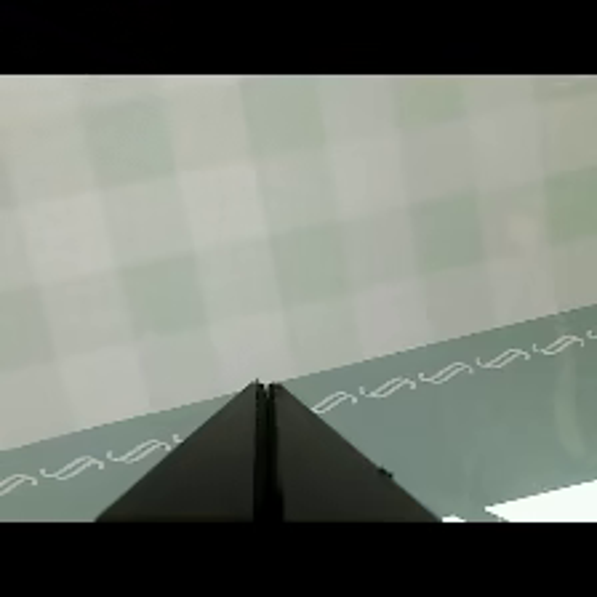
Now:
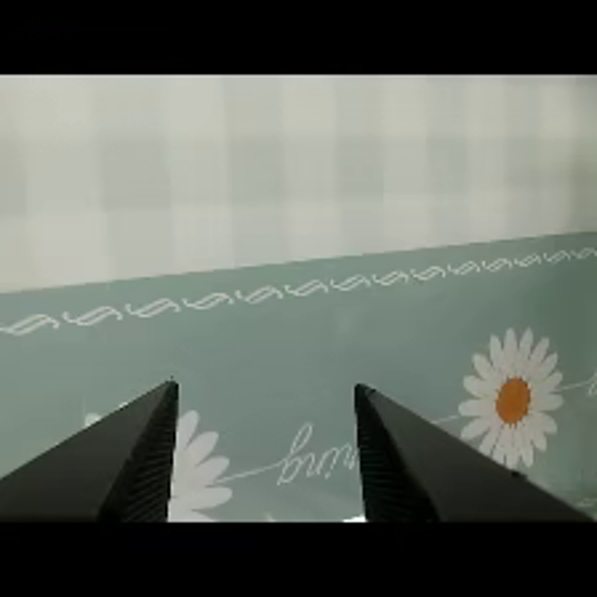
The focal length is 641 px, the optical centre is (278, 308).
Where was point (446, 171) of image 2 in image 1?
[574, 215]
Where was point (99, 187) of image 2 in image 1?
[129, 320]
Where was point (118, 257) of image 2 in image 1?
[159, 388]
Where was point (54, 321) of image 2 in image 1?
[101, 462]
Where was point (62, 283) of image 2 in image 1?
[104, 424]
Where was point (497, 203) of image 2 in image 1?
out of view
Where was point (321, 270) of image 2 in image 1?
[404, 365]
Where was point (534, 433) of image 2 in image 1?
out of view
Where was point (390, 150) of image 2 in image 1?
[488, 205]
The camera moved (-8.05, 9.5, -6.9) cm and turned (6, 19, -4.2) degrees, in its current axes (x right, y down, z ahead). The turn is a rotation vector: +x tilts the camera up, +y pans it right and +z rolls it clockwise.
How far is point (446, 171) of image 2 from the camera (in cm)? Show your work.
Match in image 1: (574, 215)
Lens distortion: small
With the camera's turn undone = (574, 215) rotated by (-6, -19, 4.2) degrees = (345, 301)
Disparity in y = 301 - 171 = 130 px
Pixels from centre = 301 - 308 = -7 px
Depth = (focal length × move down - pixels from centre × move ahead) / disparity = (641 × 9.5 - (-7) × (-6.9)) / 130 = (6089.5 - 48.3) / 130 = 6041.2 / 130 = 46.5 cm
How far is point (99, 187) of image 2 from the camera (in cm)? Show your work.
Match in image 1: (129, 320)
Lens distortion: small
With the camera's turn undone = (129, 320) rotated by (-6, -19, 4.2) degrees = (-129, 374)
Disparity in x = -129 - 99 = -228 px
Pixels from centre = -129 - 278 = -407 px
Depth = (focal length × move right - pixels from centre × move ahead) / disparity = (641 × (-8.05) - (-407) × (-6.9)) / (-228) = (-5160.05 - 2808.3) / (-228) = -7968.35 / (-228) = 34.9 cm
